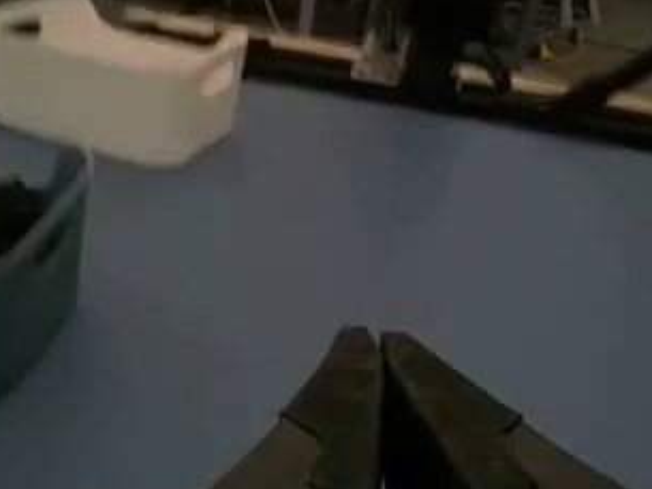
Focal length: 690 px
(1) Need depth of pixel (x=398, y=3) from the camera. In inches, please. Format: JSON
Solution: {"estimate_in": 27.1}
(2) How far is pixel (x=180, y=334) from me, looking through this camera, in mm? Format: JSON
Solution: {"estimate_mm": 379}
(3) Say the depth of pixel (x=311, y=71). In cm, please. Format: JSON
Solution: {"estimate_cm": 73.8}
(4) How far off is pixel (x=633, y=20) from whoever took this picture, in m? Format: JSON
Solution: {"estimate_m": 3.717}
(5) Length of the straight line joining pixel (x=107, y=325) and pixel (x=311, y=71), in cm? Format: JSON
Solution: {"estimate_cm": 43.9}
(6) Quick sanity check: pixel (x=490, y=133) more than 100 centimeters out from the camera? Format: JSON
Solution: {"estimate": false}
